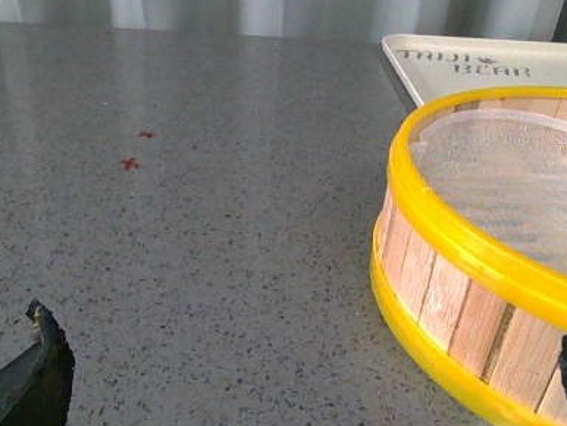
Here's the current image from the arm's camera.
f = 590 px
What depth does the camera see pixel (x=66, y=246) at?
30.0 cm
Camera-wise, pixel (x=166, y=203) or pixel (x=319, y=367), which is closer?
pixel (x=319, y=367)
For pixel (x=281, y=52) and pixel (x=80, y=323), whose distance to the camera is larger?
pixel (x=281, y=52)
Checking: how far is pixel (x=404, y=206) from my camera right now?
24.1 cm
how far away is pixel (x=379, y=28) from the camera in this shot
70.5 cm
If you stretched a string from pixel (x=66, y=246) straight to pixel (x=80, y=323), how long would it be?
6.3 cm
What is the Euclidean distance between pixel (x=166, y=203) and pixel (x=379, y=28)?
45.6 cm
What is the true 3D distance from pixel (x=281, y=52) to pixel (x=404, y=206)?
43.9 cm
